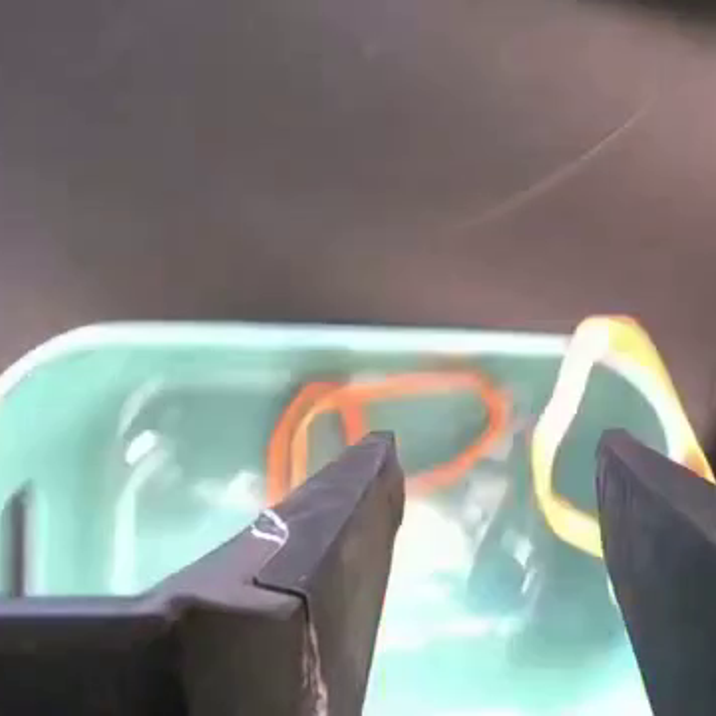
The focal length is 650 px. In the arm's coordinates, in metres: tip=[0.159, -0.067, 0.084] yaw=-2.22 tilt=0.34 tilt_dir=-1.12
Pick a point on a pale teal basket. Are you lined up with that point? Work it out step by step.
Pale teal basket: pixel (50, 428)
Where the gripper would land: (430, 399)
Offset right in the image ≈ -0.109 m
Offset up in the image ≈ -0.006 m
Image right, in the arm's axes = (cos(yaw), sin(yaw)) = (cos(-2.22), sin(-2.22)) = (-0.605, -0.797)
Image up, in the arm's axes = (-sin(yaw), cos(yaw)) = (0.797, -0.605)
Move = offset right × image right + offset up × image up = -0.109 × (-0.605, -0.797) + (-0.006) × (0.797, -0.605) = (0.061, 0.091) m
New position = tip + move = (0.159, -0.067) + (0.061, 0.091) = (0.220, 0.024) m
Length of the move = √(0.061² + 0.091²) = 0.110 m
Lined up (within 0.02 m)? 0.110 ≥ 0.02, so no
